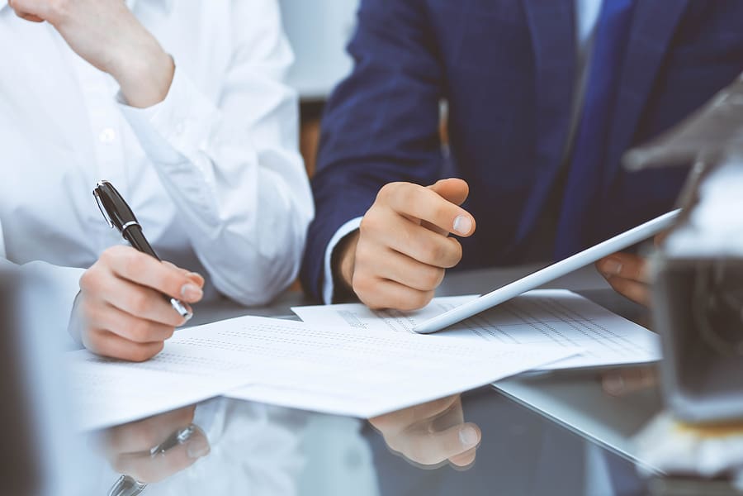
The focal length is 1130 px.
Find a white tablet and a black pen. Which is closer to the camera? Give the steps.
White tablet: pixel (549, 272), depth ≈ 83.8 cm
Black pen: pixel (130, 229), depth ≈ 93.5 cm
Comparison: 83.8 < 93.5
Answer: white tablet
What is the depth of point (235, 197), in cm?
126.1
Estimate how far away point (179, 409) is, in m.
0.76
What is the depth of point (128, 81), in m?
1.17
